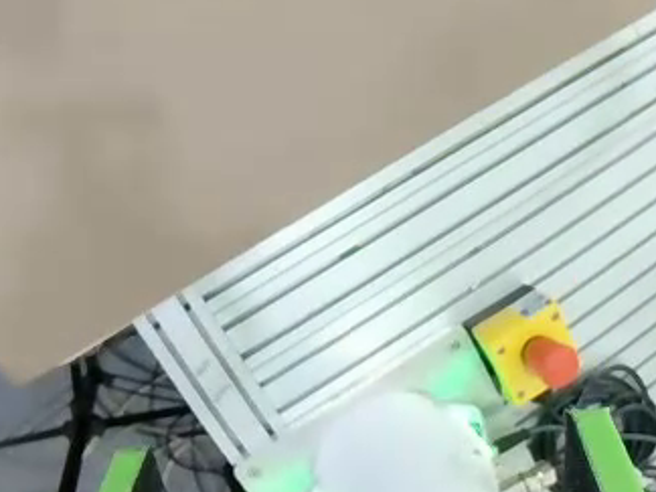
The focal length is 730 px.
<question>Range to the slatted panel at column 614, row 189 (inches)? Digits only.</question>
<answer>26.3</answer>
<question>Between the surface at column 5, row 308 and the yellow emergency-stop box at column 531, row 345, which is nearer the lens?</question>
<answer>surface at column 5, row 308</answer>
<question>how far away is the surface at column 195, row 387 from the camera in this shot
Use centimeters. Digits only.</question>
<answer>61.0</answer>
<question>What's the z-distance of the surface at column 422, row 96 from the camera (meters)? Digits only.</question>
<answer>0.464</answer>
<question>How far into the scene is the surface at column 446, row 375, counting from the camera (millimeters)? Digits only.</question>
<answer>650</answer>
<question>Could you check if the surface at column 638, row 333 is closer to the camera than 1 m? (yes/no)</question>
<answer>Yes</answer>
